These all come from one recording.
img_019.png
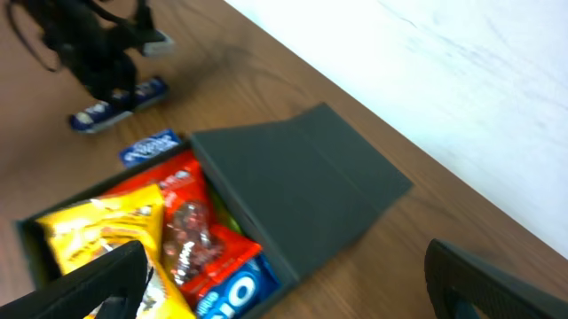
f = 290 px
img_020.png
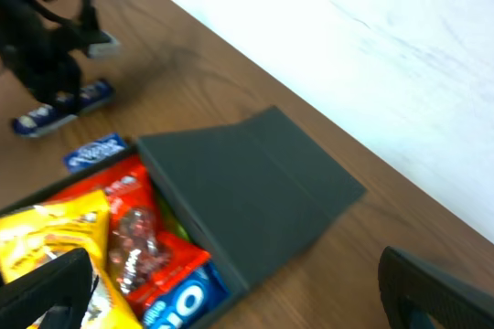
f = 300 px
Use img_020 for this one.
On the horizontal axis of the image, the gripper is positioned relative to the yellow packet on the right.
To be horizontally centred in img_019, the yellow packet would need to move right.
